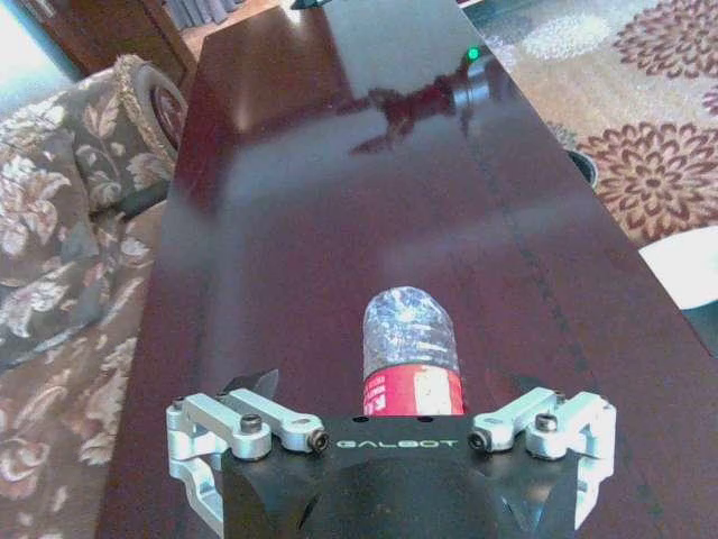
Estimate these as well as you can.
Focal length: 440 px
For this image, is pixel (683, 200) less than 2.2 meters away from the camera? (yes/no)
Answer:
yes
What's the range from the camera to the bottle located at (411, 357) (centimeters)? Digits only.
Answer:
27
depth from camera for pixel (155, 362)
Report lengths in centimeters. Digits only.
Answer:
42
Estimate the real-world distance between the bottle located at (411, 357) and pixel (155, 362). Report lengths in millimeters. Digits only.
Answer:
271
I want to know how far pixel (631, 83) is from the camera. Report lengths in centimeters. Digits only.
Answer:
147
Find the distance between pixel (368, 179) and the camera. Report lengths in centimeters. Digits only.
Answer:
48
